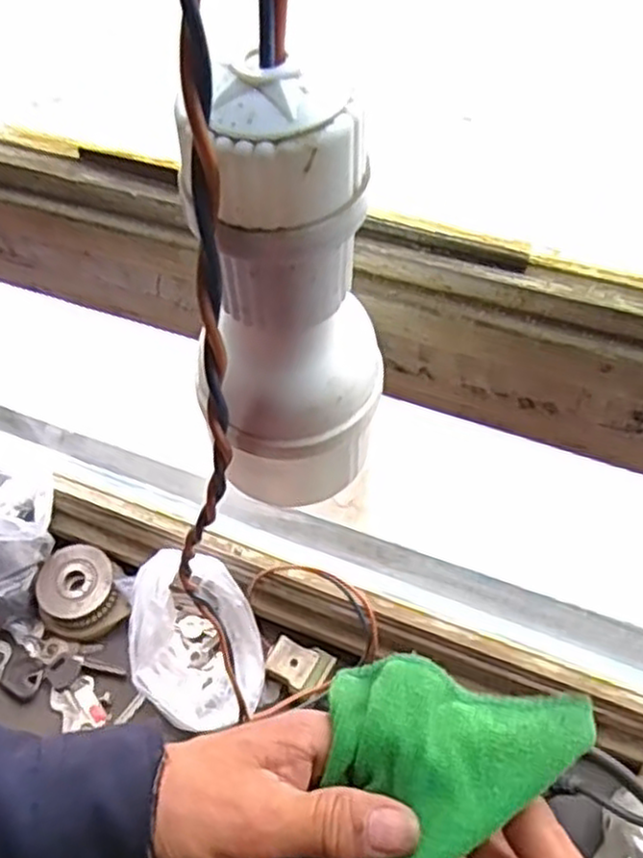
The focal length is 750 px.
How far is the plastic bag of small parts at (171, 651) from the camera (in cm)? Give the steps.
Edge pixels: (197, 553), (196, 733)
Real size ≈ 12.5 cm
Size in the image = √((197 - 196)² + (733 - 553)²) = 180 px
Distance from the camera = focal length · real size / size in the image = 750 · 12.5 / 180 = 52.1 cm
